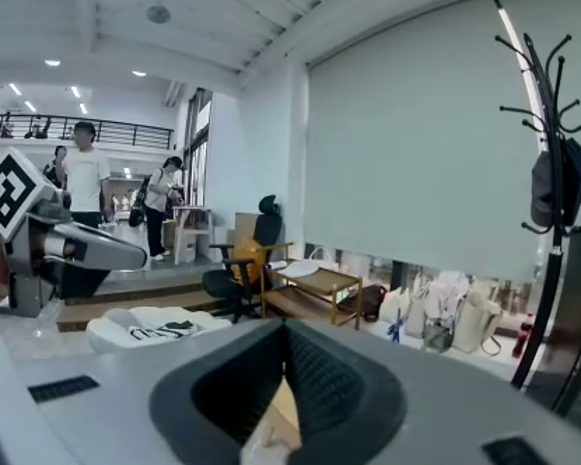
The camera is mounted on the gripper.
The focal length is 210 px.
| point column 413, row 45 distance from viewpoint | 108 centimetres. |
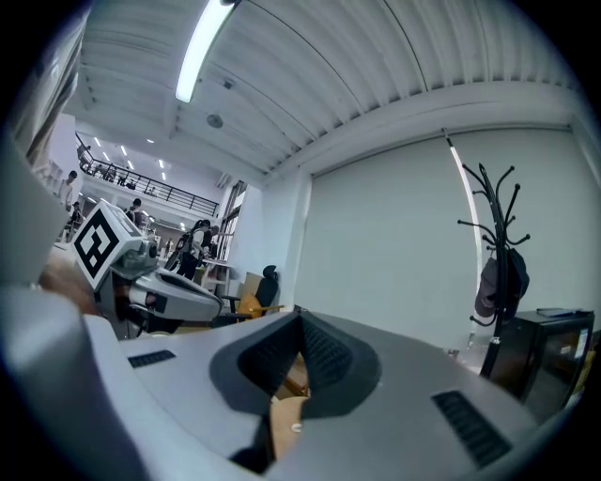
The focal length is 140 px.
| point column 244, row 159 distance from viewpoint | 240 centimetres. |
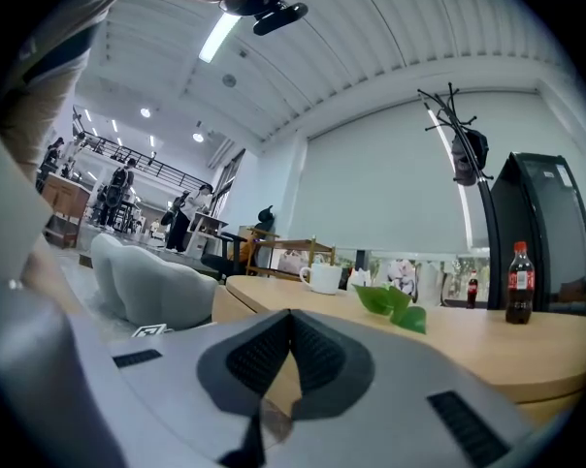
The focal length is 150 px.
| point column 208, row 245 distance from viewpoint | 264 centimetres. |
